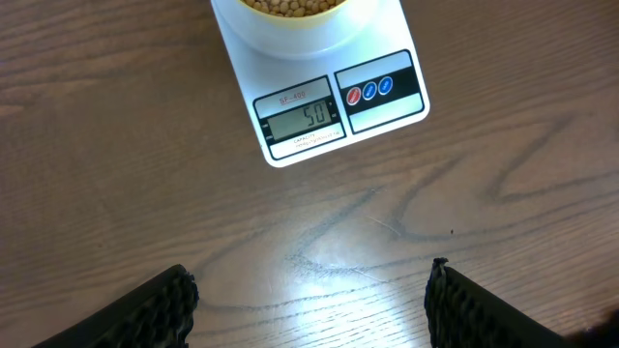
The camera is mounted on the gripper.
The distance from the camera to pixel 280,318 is 29 cm.
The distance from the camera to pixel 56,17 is 28 cm.
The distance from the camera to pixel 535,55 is 29 cm.
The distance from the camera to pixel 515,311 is 7 cm.
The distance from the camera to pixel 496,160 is 29 cm.
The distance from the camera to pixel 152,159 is 29 cm.
